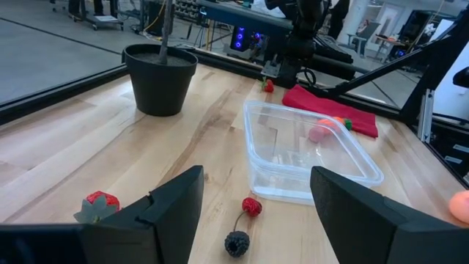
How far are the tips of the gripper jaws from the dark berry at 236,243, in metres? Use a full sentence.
Measured from the fingertips, the dark berry at 236,243 is 0.146 m away.
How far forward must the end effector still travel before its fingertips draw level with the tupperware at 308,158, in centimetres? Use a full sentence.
Looking down the gripper's axis, the fingertips are behind the tupperware at 308,158 by 26.7 cm.
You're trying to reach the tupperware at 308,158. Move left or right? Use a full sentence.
To bring the tool in line with the tupperware at 308,158, nudge it right.
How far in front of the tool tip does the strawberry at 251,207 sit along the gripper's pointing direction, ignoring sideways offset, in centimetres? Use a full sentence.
The gripper's remaining advance to be level with the strawberry at 251,207 is 13.2 cm.
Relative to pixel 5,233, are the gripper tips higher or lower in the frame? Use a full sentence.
The gripper tips are higher in the frame.
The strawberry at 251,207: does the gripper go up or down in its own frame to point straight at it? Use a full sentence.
In gripper coordinates, pointing straight at the strawberry at 251,207 requires the gripper to move down.
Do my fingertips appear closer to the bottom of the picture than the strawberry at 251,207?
No.
